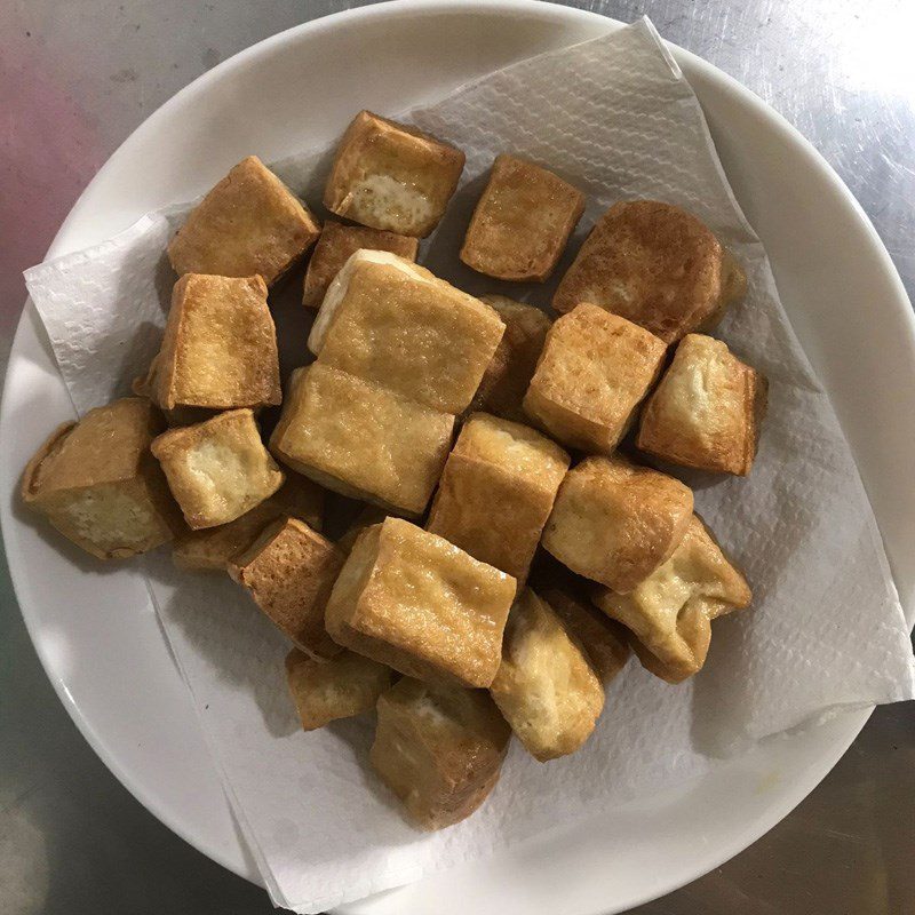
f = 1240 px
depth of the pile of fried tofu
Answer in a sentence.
Seen from the camera, the pile of fried tofu lies at a depth of 0.334 metres.
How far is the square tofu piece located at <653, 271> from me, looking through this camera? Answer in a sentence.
In this image, the depth of the square tofu piece located at <653, 271> is roughly 0.344 metres.
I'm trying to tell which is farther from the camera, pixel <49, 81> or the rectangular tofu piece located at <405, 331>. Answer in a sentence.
Comparing pixel <49, 81> with the rectangular tofu piece located at <405, 331>, the object at greater depth is pixel <49, 81>.
